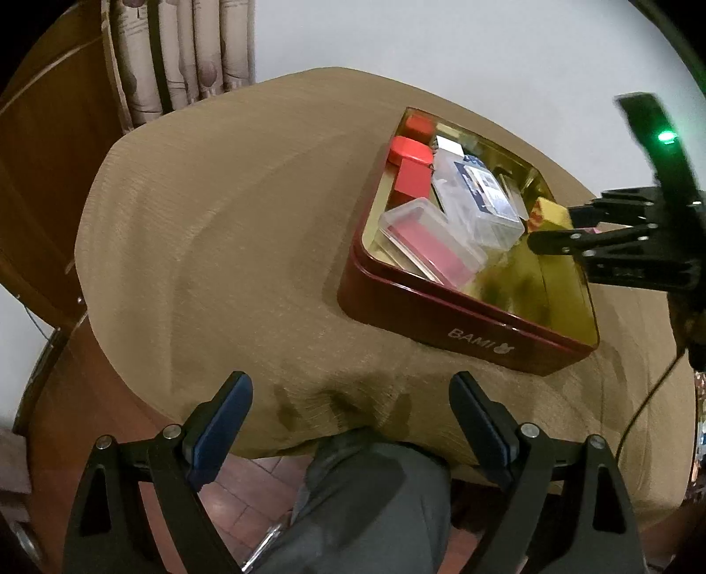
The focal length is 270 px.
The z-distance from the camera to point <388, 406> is 160 millimeters.
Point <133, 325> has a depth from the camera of 158 millimeters.
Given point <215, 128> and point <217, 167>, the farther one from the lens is point <215, 128>.
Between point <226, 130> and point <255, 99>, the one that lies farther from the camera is point <255, 99>.
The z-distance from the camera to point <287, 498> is 531 millimeters.
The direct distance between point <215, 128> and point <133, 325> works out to 269 millimeters.
